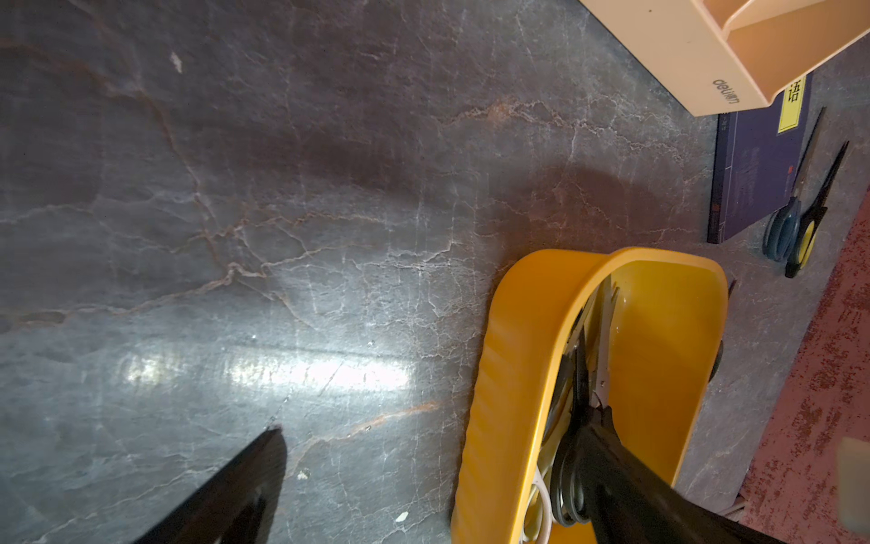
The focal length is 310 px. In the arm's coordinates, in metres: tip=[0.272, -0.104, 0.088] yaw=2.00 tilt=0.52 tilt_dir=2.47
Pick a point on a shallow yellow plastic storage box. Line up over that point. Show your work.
Shallow yellow plastic storage box: pixel (669, 325)
Spot straight below the gripper: (365, 337)
Gap right in the picture ≈ 0.216 m
Gap up in the picture ≈ -0.022 m, ignoring height (the point only appears above the landing spot because of the viewpoint)
Picture right, in the arm's axes = (cos(yaw), sin(yaw)) = (cos(2.00), sin(2.00)) = (-0.416, 0.909)
Picture up, in the arm's axes = (-sin(yaw), cos(yaw)) = (-0.909, -0.416)
Move = gap right × picture right + gap up × picture up = 0.216 × (-0.416, 0.909) + (-0.022) × (-0.909, -0.416) = (-0.070, 0.205) m
Target = tip + move = (0.272, -0.104) + (-0.070, 0.205) = (0.202, 0.101) m
Distance to move = √((-0.070)² + 0.205²) = 0.217 m
Lined up to begin with (within 0.02 m)? 0.217 ≥ 0.02, so no
